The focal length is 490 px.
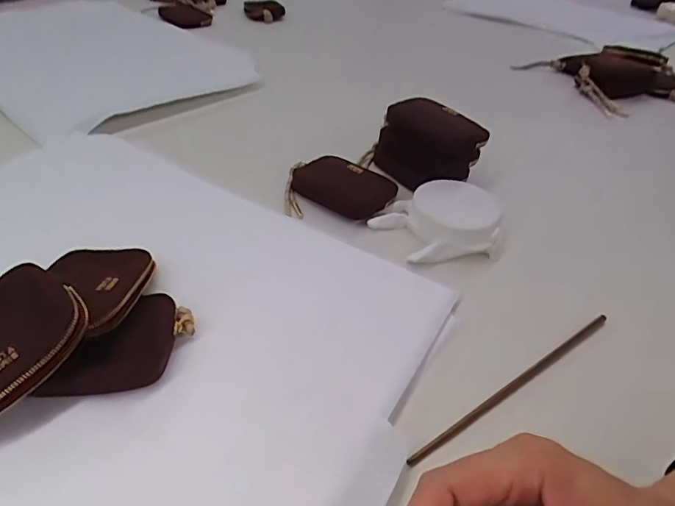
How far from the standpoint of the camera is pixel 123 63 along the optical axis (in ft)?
3.614

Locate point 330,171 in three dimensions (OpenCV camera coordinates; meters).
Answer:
(-0.008, -0.099, 0.591)

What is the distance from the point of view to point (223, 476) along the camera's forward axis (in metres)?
0.310

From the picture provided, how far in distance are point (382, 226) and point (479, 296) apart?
125 mm

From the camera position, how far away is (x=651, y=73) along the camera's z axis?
88.8 centimetres

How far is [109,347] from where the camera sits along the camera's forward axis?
350mm

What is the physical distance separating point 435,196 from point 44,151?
1.590 ft

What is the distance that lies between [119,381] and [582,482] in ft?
0.960

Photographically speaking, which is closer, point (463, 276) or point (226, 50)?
point (463, 276)

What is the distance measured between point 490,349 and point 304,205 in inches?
10.21

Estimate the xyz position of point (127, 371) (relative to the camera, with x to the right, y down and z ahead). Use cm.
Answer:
(-14.9, 8.4, 34.6)

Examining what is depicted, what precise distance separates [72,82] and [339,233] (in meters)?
0.968

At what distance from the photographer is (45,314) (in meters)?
0.337

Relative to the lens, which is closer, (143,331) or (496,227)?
(143,331)

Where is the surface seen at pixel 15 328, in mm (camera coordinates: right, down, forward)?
(-219, 51, 332)

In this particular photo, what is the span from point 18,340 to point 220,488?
170 millimetres

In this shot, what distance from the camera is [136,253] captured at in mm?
440

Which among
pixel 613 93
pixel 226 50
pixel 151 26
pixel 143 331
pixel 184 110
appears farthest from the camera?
pixel 151 26

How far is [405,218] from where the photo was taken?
1.763 feet

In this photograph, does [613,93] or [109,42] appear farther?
[109,42]

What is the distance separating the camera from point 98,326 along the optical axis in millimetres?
354

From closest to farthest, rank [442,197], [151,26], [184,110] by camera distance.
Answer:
1. [442,197]
2. [184,110]
3. [151,26]

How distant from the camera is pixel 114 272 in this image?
1.360ft
